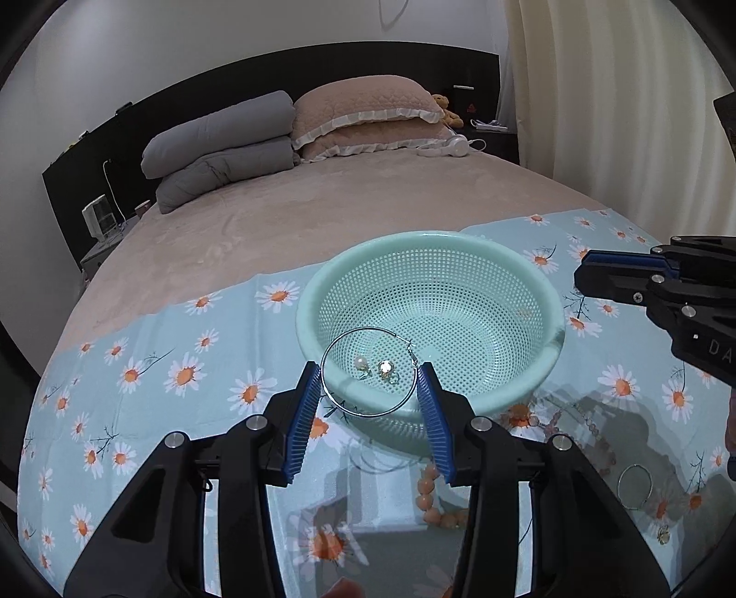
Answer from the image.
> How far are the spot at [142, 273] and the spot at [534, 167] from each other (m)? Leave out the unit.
1.730
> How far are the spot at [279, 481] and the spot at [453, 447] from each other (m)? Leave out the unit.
0.050
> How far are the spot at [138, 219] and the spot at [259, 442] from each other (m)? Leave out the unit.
1.570
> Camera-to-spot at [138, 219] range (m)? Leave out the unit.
1.054
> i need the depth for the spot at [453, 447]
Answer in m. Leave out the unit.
0.072
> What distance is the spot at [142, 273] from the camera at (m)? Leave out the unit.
0.496
